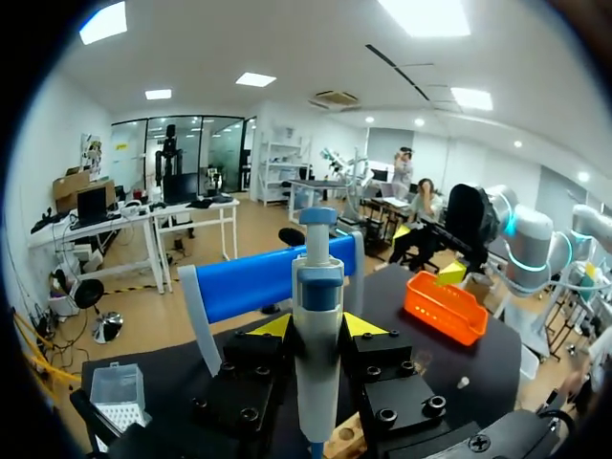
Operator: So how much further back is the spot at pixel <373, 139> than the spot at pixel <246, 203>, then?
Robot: approx. 3.5ft
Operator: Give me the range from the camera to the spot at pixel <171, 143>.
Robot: approx. 6.6ft
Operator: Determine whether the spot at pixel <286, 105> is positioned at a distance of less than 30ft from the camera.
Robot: yes
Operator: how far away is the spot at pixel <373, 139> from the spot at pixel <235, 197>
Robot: approx. 14.7ft
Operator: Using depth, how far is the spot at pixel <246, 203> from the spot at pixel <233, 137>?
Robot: approx. 7.3ft
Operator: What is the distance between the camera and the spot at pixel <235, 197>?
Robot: approx. 16.7ft
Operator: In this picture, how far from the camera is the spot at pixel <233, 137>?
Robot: approx. 16.3ft
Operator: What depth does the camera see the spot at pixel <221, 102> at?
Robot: approx. 12.8ft
